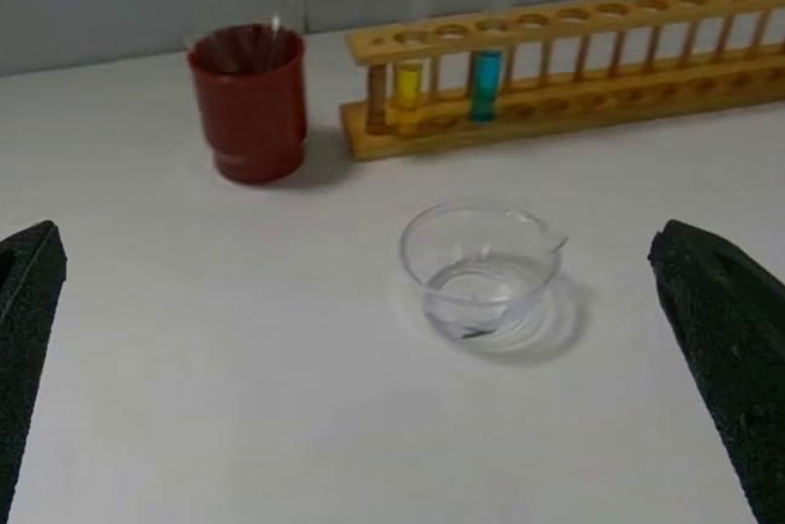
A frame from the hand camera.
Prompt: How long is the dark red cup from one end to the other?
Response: 11.3cm

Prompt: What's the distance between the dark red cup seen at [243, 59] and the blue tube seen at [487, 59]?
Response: 17.4cm

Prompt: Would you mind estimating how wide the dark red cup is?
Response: 7.2cm

